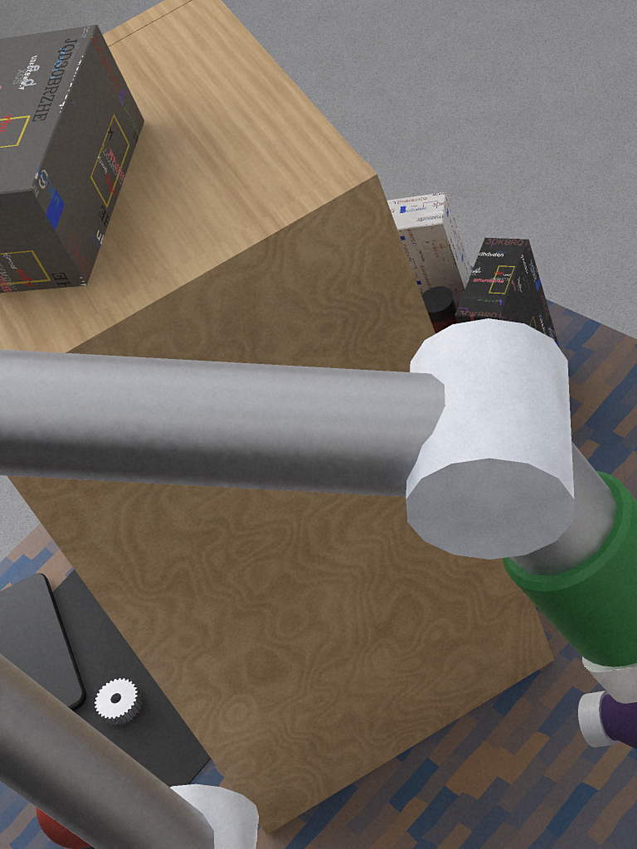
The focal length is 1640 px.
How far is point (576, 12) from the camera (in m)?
2.89
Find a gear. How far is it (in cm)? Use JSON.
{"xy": [119, 701], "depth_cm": 137.0}
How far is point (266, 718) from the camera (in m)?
1.17
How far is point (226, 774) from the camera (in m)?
1.19
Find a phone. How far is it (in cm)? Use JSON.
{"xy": [39, 639], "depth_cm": 144.4}
